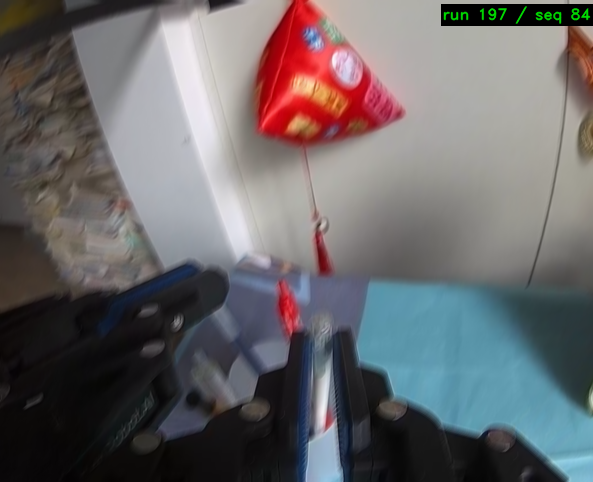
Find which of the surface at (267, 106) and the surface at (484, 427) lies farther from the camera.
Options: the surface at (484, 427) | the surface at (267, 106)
the surface at (267, 106)

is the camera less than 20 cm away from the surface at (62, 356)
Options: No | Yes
Yes

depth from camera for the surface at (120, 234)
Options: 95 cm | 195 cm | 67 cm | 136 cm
95 cm

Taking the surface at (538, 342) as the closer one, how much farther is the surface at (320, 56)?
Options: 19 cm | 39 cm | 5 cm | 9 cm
9 cm

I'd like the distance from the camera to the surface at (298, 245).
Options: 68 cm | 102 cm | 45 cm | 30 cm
68 cm

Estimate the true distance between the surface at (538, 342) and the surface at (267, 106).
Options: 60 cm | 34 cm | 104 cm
34 cm

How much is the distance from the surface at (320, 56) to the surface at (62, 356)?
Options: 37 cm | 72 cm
37 cm

